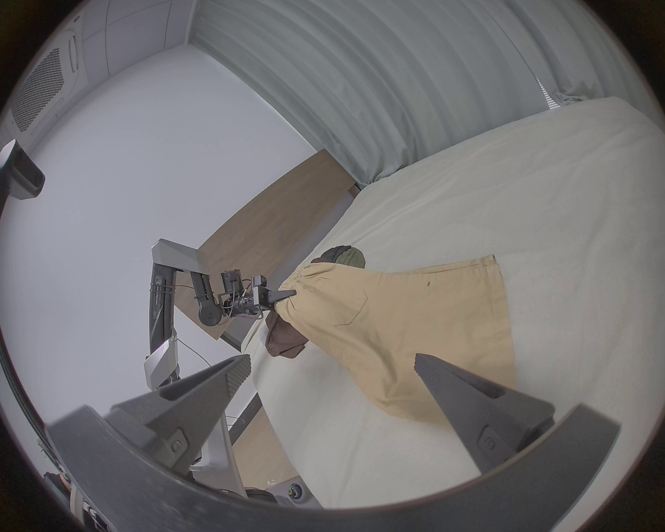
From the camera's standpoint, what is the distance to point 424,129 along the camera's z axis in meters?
0.851

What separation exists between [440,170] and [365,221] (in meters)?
0.422

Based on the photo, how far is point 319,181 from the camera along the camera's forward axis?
1259 millimetres

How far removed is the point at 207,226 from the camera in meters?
0.907

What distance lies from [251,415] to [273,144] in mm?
1939

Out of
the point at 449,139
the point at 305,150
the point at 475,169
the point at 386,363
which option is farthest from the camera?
the point at 305,150

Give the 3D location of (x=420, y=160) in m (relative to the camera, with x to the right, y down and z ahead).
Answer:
(0.600, -0.721, 1.030)

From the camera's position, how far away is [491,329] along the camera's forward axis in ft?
0.626

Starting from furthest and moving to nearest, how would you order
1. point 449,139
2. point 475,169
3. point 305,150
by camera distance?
point 305,150, point 449,139, point 475,169

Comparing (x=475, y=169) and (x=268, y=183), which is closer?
(x=475, y=169)

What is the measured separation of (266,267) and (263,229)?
9.00 inches

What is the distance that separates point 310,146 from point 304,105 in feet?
1.112

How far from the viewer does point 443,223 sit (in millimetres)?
421

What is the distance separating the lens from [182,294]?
2.461ft

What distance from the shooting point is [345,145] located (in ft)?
4.032

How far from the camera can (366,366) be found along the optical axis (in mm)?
270

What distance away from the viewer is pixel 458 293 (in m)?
0.256

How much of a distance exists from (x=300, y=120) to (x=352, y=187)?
694 millimetres

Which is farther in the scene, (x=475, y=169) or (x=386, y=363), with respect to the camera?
(x=475, y=169)

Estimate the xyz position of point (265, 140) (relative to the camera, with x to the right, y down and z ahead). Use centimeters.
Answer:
(-49.6, -94.9, 113.6)

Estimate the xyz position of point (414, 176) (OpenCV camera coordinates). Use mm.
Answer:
(439, -477, 836)

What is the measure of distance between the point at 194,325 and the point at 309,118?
5.271 ft

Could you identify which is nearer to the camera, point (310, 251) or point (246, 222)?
point (246, 222)
